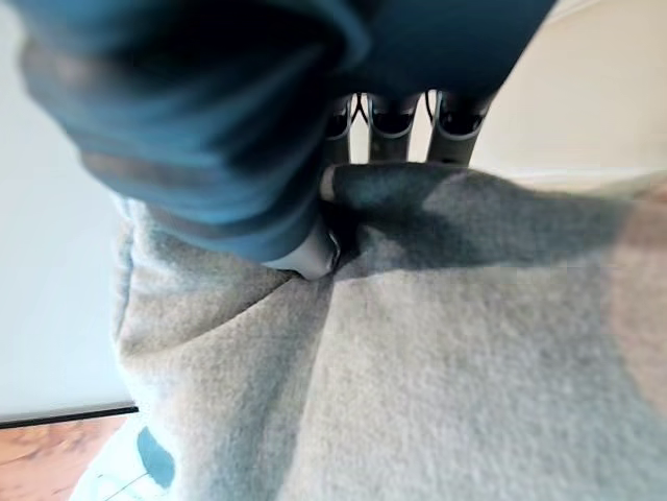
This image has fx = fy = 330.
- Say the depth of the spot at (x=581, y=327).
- 6.8 centimetres
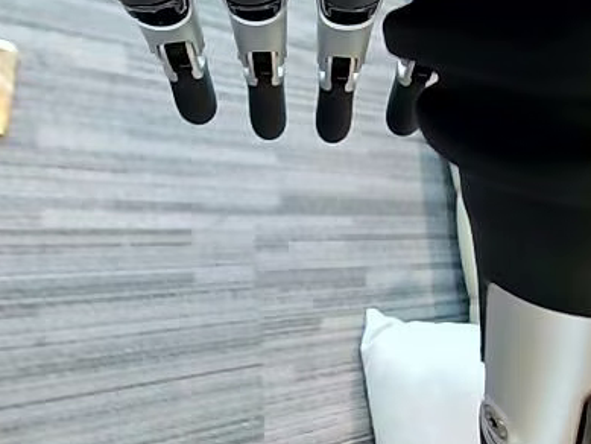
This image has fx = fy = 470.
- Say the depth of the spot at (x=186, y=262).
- 62.6 centimetres
